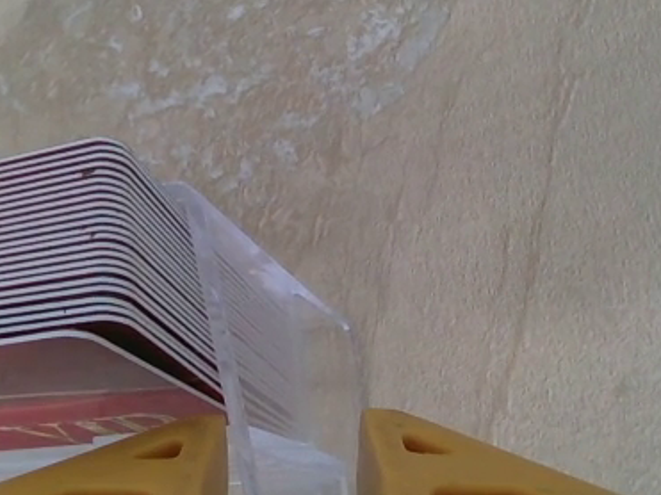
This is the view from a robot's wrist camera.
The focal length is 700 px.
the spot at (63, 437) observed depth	0.107m.
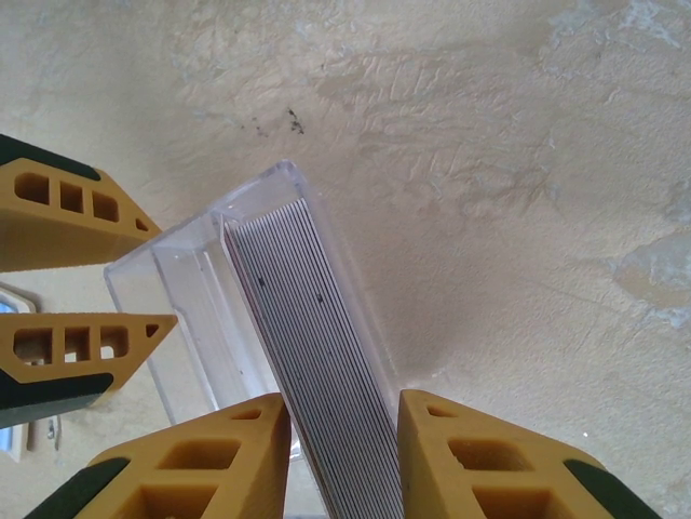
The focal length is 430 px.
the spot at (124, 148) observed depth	0.209m.
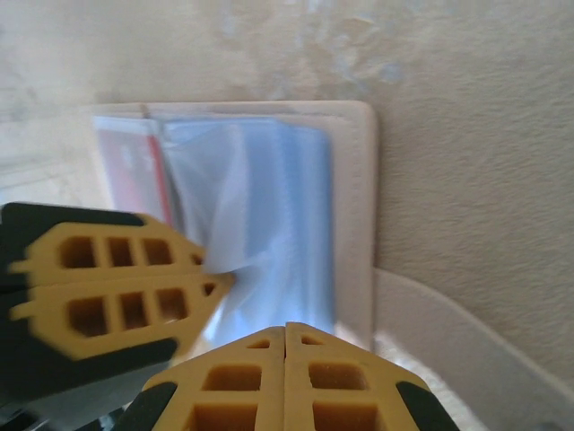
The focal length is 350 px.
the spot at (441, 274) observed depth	0.080m.
